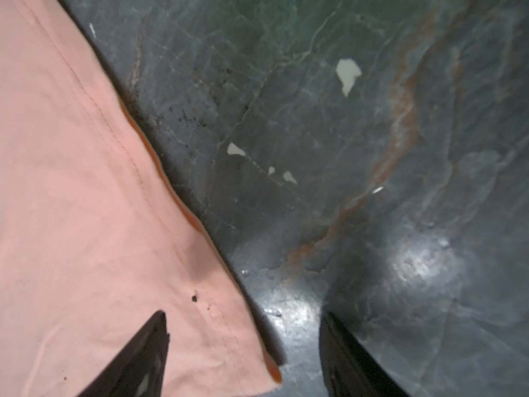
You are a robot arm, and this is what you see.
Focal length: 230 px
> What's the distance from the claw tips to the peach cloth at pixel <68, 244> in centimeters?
11.4
